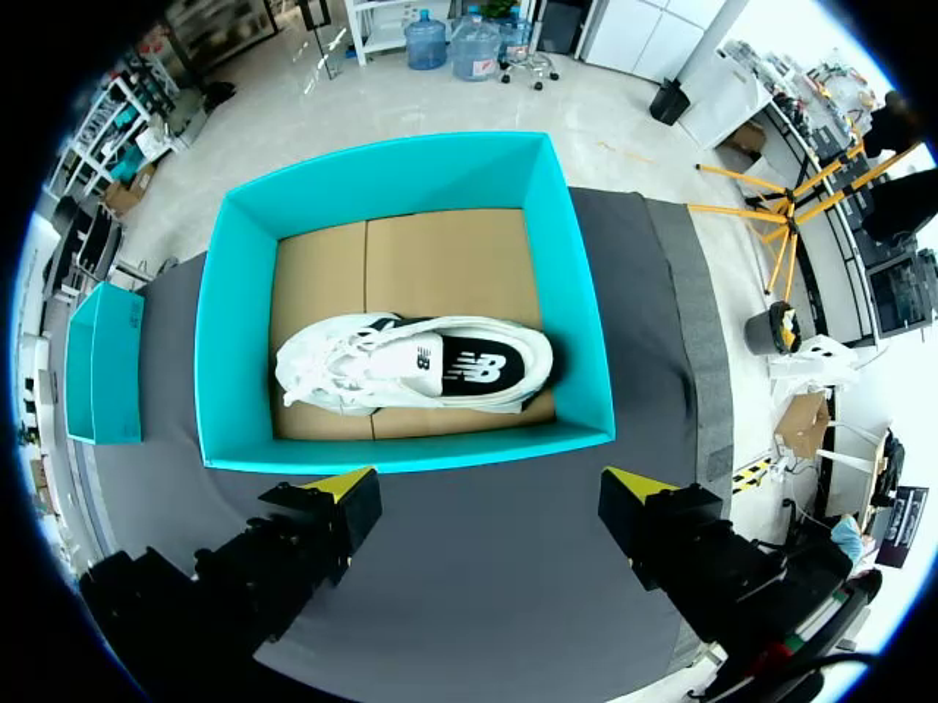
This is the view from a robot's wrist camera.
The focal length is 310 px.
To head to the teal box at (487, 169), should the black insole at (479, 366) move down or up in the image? up
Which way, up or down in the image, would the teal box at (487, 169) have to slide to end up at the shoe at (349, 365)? down
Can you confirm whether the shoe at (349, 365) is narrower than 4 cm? No.
